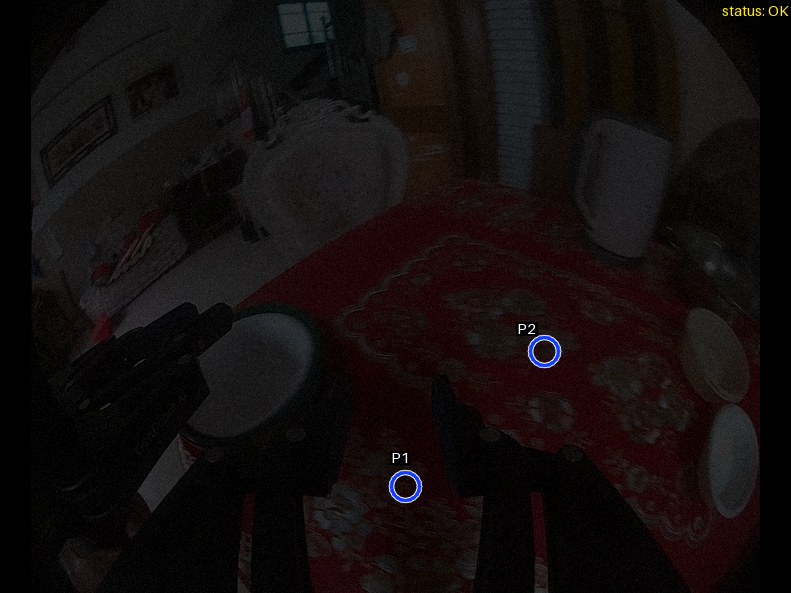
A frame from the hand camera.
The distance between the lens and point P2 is 10.9 inches.
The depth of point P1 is 8.0 inches.
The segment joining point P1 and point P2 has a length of 7.9 inches.
